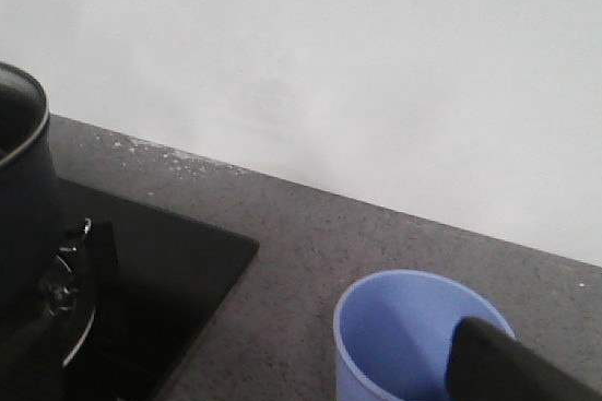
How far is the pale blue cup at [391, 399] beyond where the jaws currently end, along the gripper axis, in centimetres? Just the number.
8.2

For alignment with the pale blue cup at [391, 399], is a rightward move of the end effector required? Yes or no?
yes

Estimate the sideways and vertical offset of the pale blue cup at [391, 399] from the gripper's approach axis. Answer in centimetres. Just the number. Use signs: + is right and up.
(5.1, -7.8)

